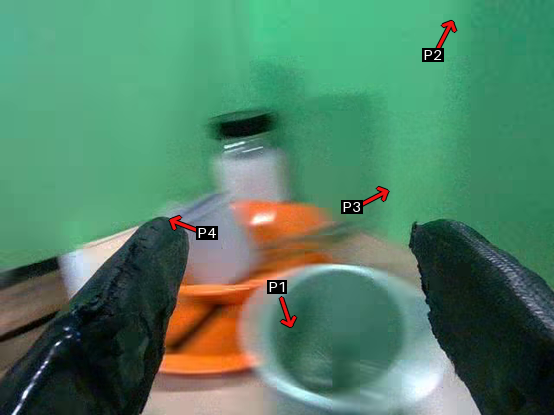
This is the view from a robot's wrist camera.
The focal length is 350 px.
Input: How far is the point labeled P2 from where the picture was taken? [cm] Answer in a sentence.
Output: The point labeled P2 appears at a camera distance of 27.4 centimeters.
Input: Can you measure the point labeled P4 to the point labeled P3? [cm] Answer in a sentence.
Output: From the point labeled P4 to the point labeled P3 it is 32.5 centimeters.
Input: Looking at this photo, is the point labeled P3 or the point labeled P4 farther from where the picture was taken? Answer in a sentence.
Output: Comparing the point labeled P4 and the point labeled P3, the more distant object is the point labeled P3.
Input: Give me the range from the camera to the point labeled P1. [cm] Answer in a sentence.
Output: The range from the camera to the point labeled P1 is 19.0 centimeters.
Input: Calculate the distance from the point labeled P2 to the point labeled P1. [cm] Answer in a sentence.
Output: The segment joining the point labeled P2 and the point labeled P1 has a length of 26.0 centimeters.
